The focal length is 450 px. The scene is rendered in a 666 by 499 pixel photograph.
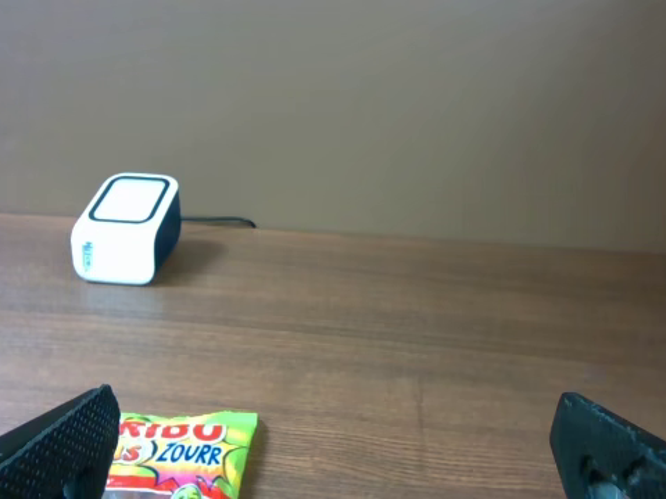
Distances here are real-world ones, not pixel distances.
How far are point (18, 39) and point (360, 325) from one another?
54.4 centimetres

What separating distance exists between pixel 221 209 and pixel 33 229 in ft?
0.818

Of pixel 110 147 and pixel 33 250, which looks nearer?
pixel 33 250

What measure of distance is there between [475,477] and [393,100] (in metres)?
0.438

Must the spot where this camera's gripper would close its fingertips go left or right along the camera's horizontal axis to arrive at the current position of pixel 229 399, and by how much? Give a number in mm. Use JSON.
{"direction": "left", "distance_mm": 79}

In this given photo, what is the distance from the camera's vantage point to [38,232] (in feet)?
1.962

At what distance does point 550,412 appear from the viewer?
0.347 meters

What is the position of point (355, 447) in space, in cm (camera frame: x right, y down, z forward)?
(1.6, 13.6, 30.9)

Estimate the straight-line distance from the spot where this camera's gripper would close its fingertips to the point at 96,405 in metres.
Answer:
0.047

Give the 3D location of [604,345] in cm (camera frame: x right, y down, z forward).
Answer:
(26.3, 9.3, 43.2)

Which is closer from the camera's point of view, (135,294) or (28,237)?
(135,294)

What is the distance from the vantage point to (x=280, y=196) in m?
0.632

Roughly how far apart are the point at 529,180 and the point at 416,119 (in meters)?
0.178

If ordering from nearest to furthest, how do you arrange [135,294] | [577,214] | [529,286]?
[135,294] < [529,286] < [577,214]

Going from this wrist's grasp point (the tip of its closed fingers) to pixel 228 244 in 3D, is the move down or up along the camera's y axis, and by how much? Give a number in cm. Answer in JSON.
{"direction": "up", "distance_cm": 4.1}

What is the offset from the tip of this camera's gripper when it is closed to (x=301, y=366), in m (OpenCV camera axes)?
(-0.027, 0.065, 0.289)

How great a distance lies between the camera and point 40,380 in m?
0.352

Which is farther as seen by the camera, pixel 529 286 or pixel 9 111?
pixel 9 111

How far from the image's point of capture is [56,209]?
654 millimetres

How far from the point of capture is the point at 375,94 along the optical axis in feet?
1.860

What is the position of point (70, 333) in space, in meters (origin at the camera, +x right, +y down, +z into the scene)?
(-0.239, 0.076, 0.408)

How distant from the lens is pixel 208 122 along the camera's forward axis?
59.1 cm

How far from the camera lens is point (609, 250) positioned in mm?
645

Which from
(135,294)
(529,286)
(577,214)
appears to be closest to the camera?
(135,294)

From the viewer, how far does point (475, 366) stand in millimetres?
393

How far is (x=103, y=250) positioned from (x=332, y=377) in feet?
0.918

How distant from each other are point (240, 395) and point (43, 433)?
28.9cm
